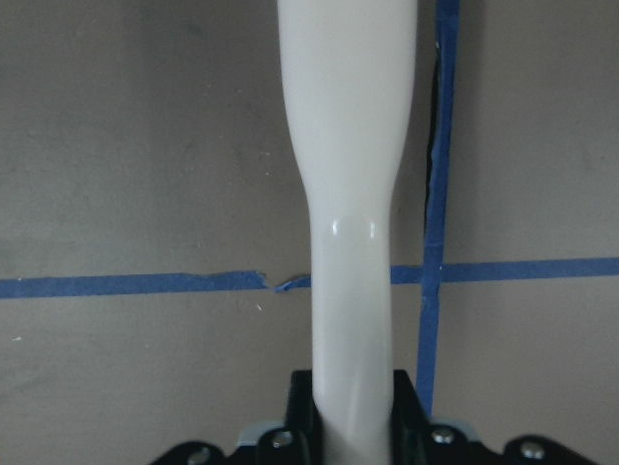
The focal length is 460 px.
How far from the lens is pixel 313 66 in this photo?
0.135 m

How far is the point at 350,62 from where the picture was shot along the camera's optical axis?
0.132 meters

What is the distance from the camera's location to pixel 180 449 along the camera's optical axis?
10.6 centimetres

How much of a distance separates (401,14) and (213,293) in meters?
0.153

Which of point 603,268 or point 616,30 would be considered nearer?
point 616,30

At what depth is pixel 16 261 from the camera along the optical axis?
221mm

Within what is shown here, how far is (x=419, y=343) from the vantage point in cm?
24.2

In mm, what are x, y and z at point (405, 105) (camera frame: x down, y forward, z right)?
(-39, 141, 30)

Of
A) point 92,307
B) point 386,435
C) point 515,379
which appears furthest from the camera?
point 515,379

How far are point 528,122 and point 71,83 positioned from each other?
20.4 cm

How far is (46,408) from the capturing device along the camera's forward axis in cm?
24.6

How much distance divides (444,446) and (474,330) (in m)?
0.143

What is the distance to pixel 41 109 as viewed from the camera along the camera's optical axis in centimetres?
20.1

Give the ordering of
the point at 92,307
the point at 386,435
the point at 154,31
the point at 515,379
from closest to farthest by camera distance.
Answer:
the point at 386,435
the point at 154,31
the point at 92,307
the point at 515,379

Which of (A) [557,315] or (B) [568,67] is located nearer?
(B) [568,67]

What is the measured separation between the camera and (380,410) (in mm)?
135

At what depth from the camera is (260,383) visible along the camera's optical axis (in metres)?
0.246

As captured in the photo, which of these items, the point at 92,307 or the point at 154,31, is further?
the point at 92,307

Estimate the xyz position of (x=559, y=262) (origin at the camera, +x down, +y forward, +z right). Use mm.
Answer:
(15, 231, 127)

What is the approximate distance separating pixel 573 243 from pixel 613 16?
0.105 metres

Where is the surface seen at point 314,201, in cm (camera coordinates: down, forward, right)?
(-1.0, 14.3, 0.2)

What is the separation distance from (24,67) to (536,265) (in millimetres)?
254

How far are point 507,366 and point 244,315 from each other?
0.144 metres
